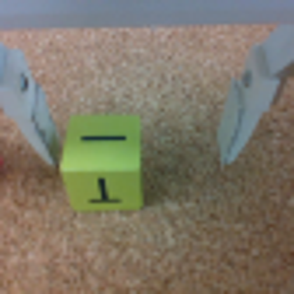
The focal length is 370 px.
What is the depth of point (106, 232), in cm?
17.1
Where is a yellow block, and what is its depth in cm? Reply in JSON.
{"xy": [103, 162], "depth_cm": 15.3}
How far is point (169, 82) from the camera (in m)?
0.236
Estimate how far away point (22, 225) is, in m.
0.174
